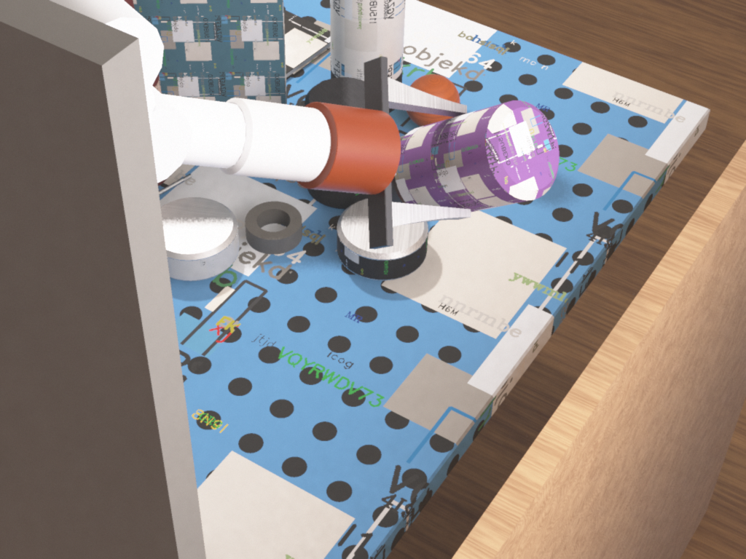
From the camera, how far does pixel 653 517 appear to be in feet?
4.39

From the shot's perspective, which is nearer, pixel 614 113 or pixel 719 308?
pixel 719 308

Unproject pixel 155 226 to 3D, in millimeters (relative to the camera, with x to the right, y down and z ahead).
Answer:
(-88, -21, 534)

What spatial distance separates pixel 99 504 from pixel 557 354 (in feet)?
4.61

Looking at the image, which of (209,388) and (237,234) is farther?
(237,234)

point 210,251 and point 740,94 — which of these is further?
point 740,94

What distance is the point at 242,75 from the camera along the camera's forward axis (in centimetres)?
129.0

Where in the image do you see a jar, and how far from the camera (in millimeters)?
[478,159], 899 millimeters

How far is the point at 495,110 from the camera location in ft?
2.96

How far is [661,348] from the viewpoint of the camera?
3.178 feet

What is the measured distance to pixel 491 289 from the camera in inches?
47.94

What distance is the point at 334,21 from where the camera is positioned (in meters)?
1.33

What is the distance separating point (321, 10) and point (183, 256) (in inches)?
18.07

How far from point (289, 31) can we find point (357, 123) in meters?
0.65

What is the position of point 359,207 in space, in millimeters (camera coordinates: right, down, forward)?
(-13, -68, 1241)

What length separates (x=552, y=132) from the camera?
92.4 cm

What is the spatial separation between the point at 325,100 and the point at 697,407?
0.47 m

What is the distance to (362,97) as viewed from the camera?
1.24 m
